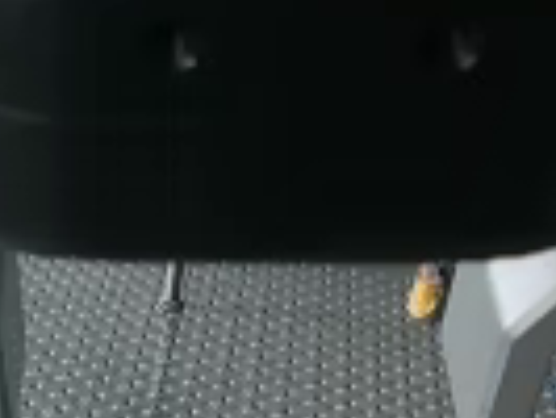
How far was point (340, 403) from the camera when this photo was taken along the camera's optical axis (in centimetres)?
82.0

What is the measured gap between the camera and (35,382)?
30.90 inches

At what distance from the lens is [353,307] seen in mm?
937

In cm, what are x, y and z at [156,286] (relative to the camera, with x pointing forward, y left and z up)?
(91.9, 8.8, -5.6)

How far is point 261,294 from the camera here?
3.056ft

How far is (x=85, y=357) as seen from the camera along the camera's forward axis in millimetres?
818

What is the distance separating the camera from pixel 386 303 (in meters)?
0.949

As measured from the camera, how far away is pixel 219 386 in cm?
81.4

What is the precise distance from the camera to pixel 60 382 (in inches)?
31.09

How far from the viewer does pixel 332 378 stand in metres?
0.846
